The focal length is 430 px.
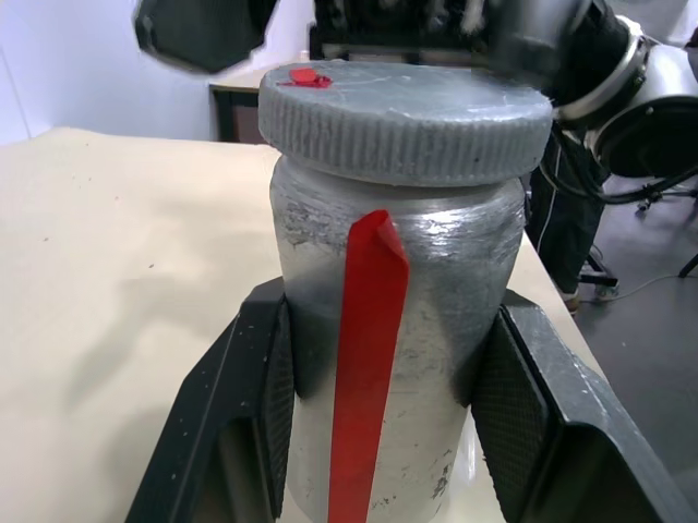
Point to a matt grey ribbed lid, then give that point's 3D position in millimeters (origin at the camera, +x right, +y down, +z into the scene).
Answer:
(406,119), at (7, -19, 56)

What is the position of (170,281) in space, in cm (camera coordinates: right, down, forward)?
(-14.0, 1.4, 33.6)

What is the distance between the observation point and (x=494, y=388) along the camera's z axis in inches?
2.96

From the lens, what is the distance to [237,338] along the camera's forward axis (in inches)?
2.75

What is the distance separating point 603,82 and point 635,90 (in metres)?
0.019

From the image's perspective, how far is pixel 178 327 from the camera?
28.9 cm

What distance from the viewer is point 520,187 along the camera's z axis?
0.230ft

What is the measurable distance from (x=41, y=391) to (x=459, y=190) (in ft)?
0.887

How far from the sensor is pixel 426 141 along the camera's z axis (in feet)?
0.184

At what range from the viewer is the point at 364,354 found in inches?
2.71

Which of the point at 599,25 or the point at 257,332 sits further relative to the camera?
the point at 599,25

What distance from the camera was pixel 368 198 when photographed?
6.1cm

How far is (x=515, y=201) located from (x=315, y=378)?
4.6cm

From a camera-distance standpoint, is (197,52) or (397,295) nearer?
(397,295)

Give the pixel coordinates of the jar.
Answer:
(393,361)

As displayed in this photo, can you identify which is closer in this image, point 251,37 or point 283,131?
point 283,131

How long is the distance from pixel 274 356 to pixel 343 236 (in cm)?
2.2

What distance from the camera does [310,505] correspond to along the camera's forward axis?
0.096 m

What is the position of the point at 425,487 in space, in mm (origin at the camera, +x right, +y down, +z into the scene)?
(16, 48, 91)
